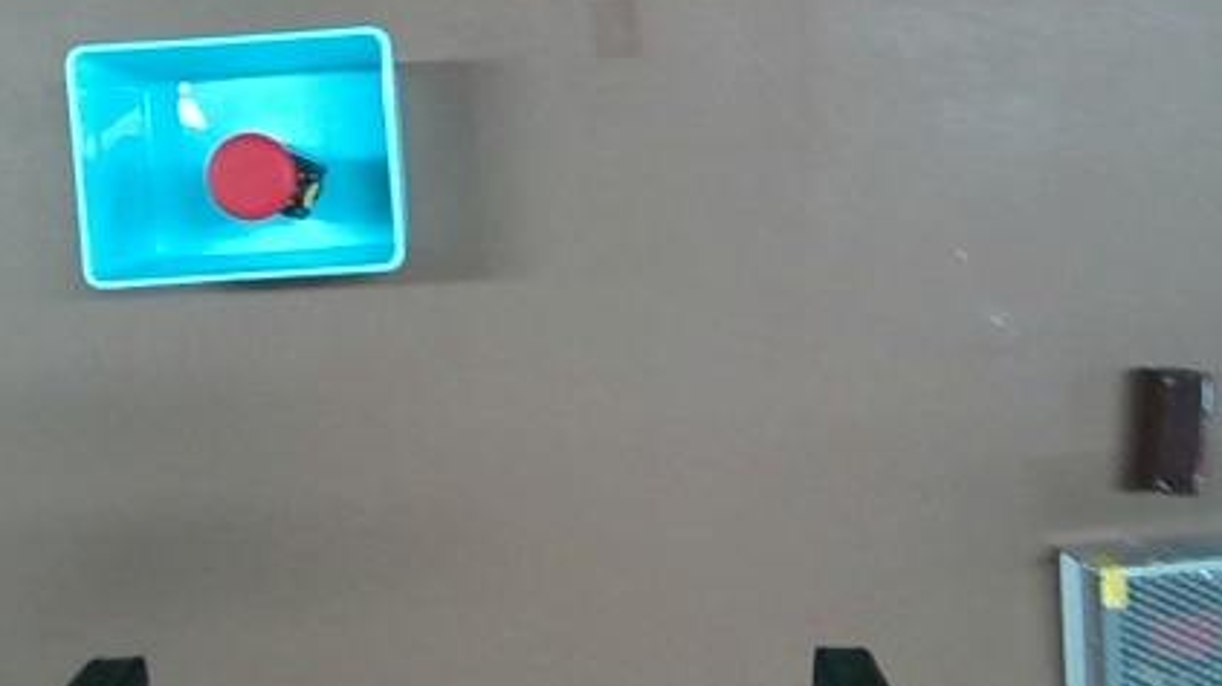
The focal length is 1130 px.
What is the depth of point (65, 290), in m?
0.58
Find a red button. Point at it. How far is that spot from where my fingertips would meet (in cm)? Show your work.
Where the fingertips would meet: at (488, 679), depth: about 16.4 cm
Red button: at (247, 180), depth: about 49.9 cm
Ahead = object depth - fingertip depth = 49.9 - 16.4 = 33.5 cm
Right of the fingertips: about -12.8 cm
Down from the fingertips: about -9.5 cm
Total distance = sqrt(ahead^2 + right^2 + down^2) = sqrt(33.5^2 + (-12.8)^2 + (-9.5)^2) = 37.1 cm
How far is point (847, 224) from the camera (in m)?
0.57
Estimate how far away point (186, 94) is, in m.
0.58
